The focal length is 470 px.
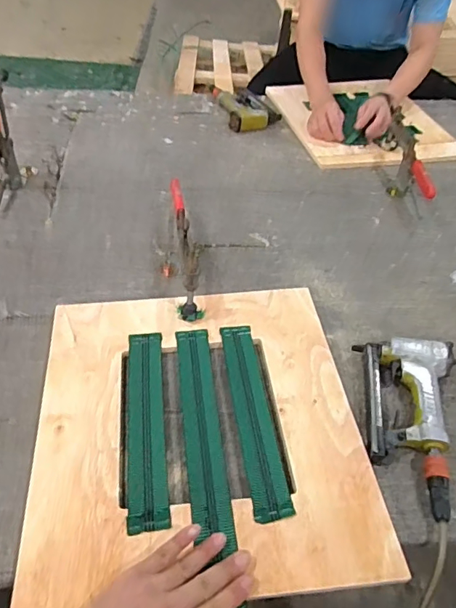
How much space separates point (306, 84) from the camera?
4.142 feet

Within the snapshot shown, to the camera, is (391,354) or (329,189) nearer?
(391,354)

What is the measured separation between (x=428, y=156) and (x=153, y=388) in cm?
93.0

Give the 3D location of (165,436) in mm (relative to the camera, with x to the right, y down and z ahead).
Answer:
(-81, 171, 608)

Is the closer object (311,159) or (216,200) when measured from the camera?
(216,200)

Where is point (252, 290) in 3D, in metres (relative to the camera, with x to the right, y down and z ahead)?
(0.041, -0.023, 0.796)

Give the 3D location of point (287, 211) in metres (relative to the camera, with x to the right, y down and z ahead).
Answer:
(0.122, -0.189, 0.971)

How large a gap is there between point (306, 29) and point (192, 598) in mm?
1354

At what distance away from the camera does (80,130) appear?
1156 mm

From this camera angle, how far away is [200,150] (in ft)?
3.678

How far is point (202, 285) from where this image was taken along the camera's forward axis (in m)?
0.801

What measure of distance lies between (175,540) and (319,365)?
0.313m

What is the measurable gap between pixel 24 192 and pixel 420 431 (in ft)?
2.727

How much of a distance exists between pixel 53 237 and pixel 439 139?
968 millimetres

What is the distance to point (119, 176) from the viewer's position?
3.322ft

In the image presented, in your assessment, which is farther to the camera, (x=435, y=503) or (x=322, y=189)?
(x=322, y=189)

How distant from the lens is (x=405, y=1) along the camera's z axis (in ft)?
4.308

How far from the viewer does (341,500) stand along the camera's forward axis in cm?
54.4

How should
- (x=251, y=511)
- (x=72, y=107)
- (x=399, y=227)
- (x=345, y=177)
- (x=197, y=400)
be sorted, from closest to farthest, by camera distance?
(x=251, y=511) < (x=197, y=400) < (x=399, y=227) < (x=345, y=177) < (x=72, y=107)

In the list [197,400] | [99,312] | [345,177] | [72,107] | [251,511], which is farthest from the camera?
[72,107]

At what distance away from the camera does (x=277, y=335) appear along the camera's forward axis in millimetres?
714

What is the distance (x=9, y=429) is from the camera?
1.979 feet

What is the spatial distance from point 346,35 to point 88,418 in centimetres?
134.9
